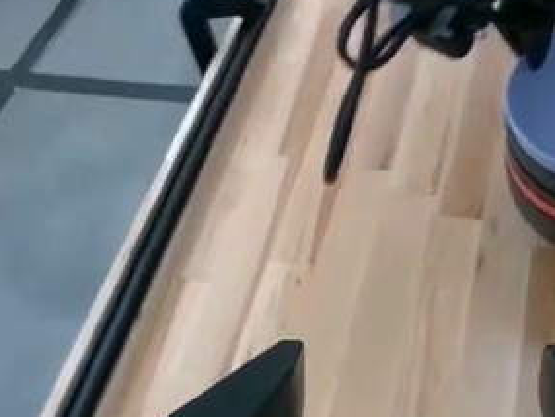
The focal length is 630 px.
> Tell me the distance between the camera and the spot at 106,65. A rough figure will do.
227 cm.
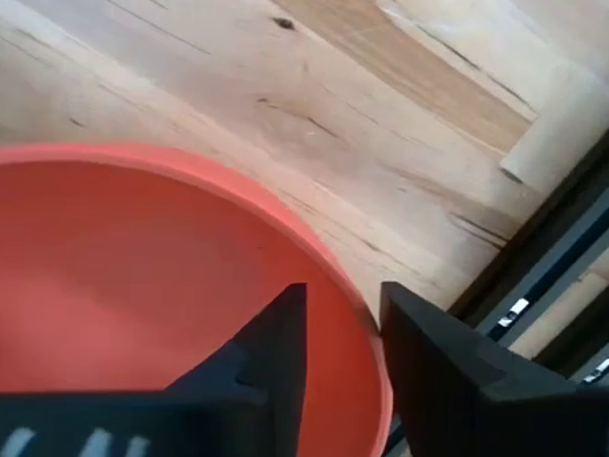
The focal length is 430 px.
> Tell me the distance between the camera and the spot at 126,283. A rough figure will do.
17 cm.
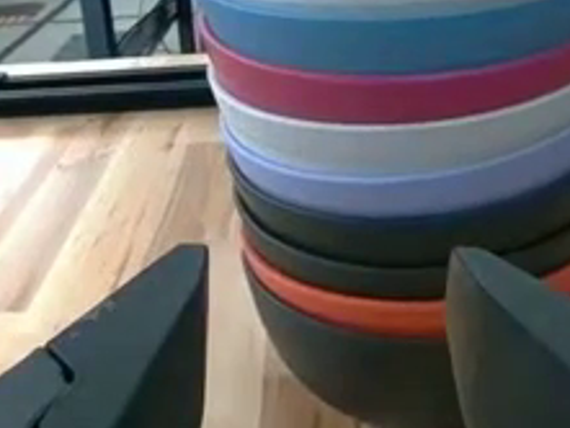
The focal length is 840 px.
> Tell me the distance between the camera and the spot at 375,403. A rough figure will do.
31 cm.
